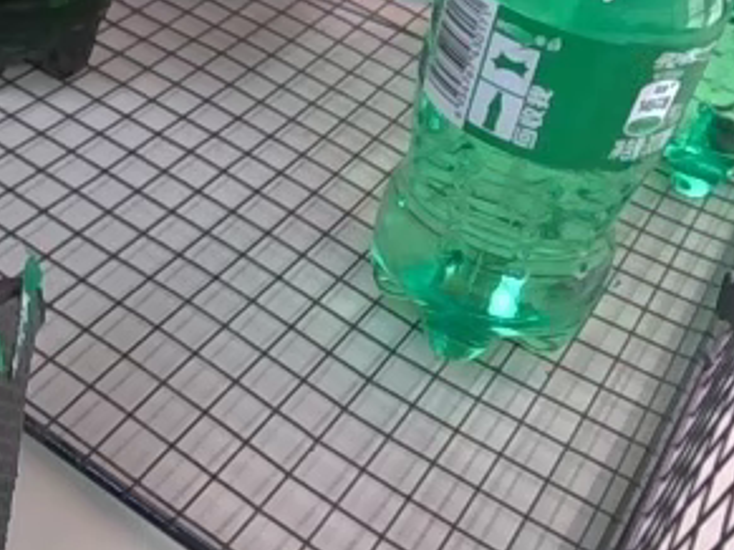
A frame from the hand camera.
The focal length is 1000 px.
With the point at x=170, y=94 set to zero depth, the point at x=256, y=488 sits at -10 centimetres.
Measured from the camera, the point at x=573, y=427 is 27 centimetres away.
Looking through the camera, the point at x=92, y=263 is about 27 centimetres away.
